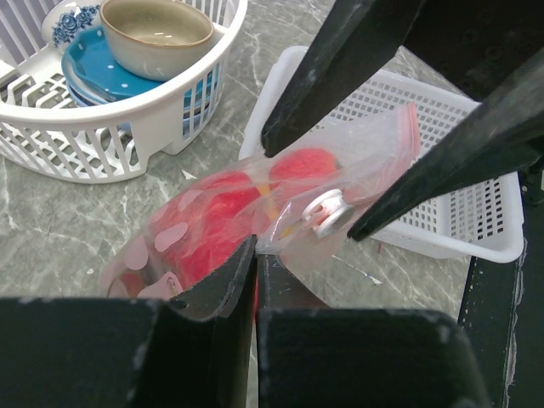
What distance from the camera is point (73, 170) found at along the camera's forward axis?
41.6cm

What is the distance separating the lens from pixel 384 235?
1.487ft

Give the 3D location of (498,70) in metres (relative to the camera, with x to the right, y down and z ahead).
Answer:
(0.081, -0.049, 0.118)

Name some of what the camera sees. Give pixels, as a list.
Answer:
- zip-top bag (373, 154)

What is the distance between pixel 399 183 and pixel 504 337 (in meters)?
0.468

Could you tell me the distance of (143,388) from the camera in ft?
0.103

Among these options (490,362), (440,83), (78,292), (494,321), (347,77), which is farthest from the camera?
(440,83)

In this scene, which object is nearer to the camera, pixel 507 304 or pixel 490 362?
pixel 490 362

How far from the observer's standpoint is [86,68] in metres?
0.431

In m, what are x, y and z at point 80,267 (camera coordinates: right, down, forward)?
(-0.226, 0.073, 0.392)

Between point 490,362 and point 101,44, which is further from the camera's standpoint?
point 101,44

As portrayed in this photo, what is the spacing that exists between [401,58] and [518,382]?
0.614m

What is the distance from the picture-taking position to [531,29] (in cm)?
10.4

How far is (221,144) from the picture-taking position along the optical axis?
51.5 cm

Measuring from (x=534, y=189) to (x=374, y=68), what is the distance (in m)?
0.596

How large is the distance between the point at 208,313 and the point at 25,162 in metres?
0.465

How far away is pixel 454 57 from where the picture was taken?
12.5 centimetres

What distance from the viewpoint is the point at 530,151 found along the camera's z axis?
110mm
